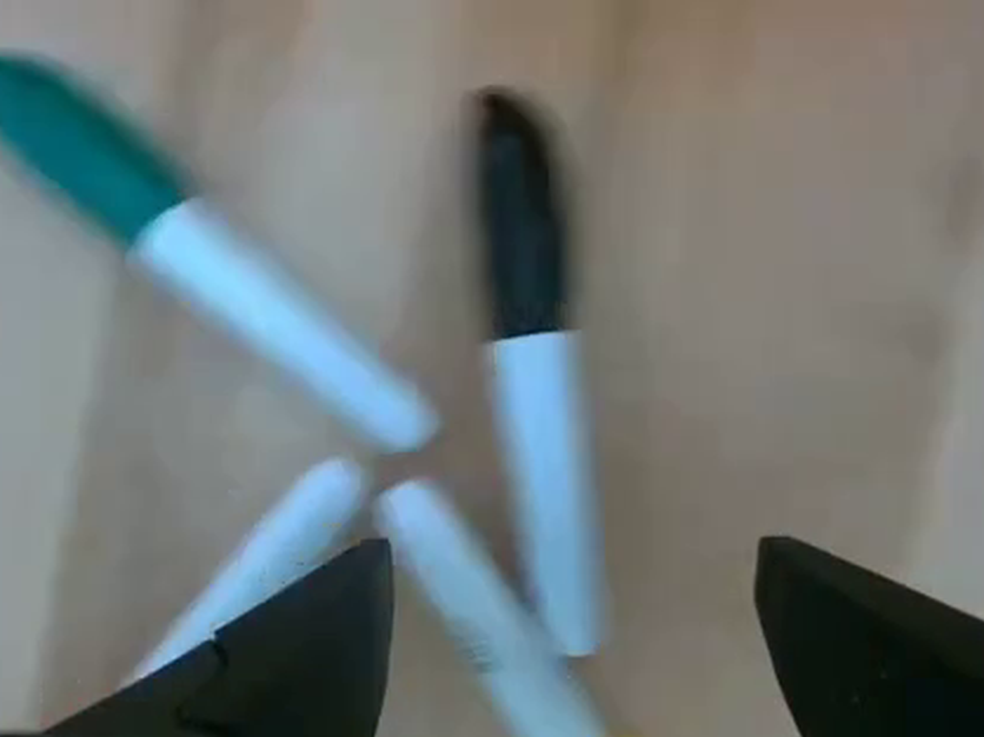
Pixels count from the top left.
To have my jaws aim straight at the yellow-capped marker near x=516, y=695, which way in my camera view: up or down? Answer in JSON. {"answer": "down"}
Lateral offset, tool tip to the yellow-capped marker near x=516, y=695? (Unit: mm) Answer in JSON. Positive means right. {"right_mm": -7}
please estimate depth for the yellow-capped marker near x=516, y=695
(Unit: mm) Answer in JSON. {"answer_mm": 117}
